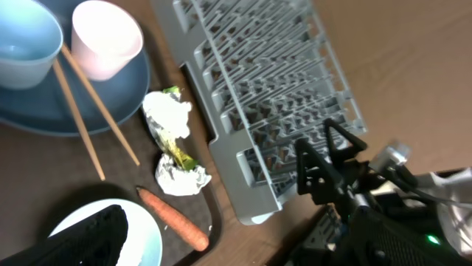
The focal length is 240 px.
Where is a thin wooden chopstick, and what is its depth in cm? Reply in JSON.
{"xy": [87, 145], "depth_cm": 27.6}
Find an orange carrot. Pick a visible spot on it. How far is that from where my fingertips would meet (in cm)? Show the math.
Where the fingertips would meet: at (235, 218), depth: about 9.5 cm
Orange carrot: at (194, 236), depth: about 34.3 cm
Forward = object depth - fingertip depth = 34.3 - 9.5 = 24.8 cm
Right of the fingertips: about -6.2 cm
Down from the fingertips: about 11.4 cm
Total distance = sqrt(forward^2 + right^2 + down^2) = sqrt(24.8^2 + (-6.2)^2 + 11.4^2) = 28.0 cm
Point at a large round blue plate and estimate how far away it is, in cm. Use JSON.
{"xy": [35, 111], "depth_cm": 28.2}
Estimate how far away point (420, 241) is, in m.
0.06
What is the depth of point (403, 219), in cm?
30.6
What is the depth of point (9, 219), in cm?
24.7
